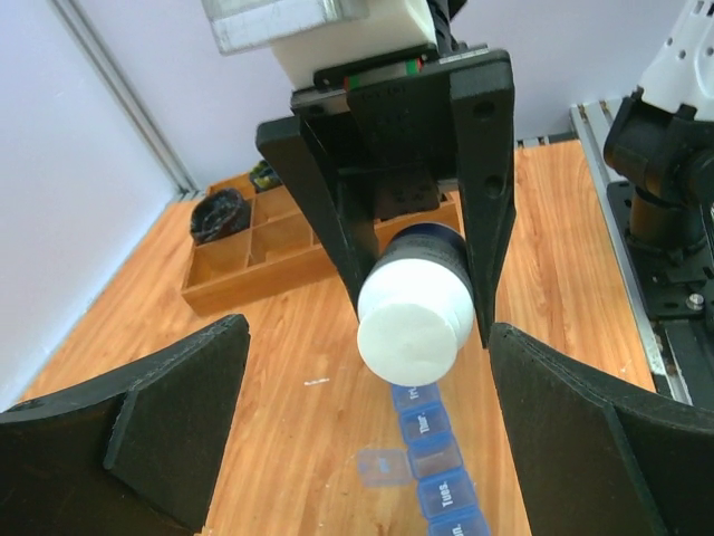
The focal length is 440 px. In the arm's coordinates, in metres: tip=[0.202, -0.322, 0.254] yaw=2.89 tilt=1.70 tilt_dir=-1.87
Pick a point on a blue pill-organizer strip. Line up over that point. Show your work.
Blue pill-organizer strip: at (452, 513)
Going straight down, the gripper lands at: (390, 384)
Offset right in the picture ≈ -0.007 m (measured in the arm's xy plane; from this camera angle, the point appears right of the landing spot)
Offset up in the picture ≈ 0.014 m (measured in the arm's xy plane; from this camera angle, the point appears below the landing spot)
Picture right, in the arm's axes = (cos(yaw), sin(yaw)) = (cos(2.89), sin(2.89)) = (-0.969, 0.249)
Picture up, in the arm's axes = (-sin(yaw), cos(yaw)) = (-0.249, -0.969)
Move = offset right · picture right + offset up · picture up = -0.007 · (-0.969, 0.249) + 0.014 · (-0.249, -0.969) = (0.003, -0.015) m
Goal = tip + move = (0.202, -0.322) + (0.003, -0.015) = (0.205, -0.337) m
Length of the move = √(0.003² + (-0.015)²) = 0.015 m
Lined up before moving (within 0.02 m)? 0.015 < 0.02, so yes
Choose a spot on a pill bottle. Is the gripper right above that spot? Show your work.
Pill bottle: at (415, 306)
Going straight down, the gripper lands at: (390, 384)
Offset right in the picture ≈ 0.017 m
Offset up in the picture ≈ 0.013 m
Picture right, in the arm's axes = (cos(yaw), sin(yaw)) = (cos(2.89), sin(2.89)) = (-0.969, 0.249)
Picture up, in the arm's axes = (-sin(yaw), cos(yaw)) = (-0.249, -0.969)
Move = offset right · picture right + offset up · picture up = 0.017 · (-0.969, 0.249) + 0.013 · (-0.249, -0.969) = (-0.020, -0.008) m
Goal = tip + move = (0.202, -0.322) + (-0.020, -0.008) = (0.182, -0.330) m
Length of the move = √((-0.020)² + (-0.008)²) = 0.022 m
Lined up (within 0.02 m)? 0.022 ≥ 0.02, so no
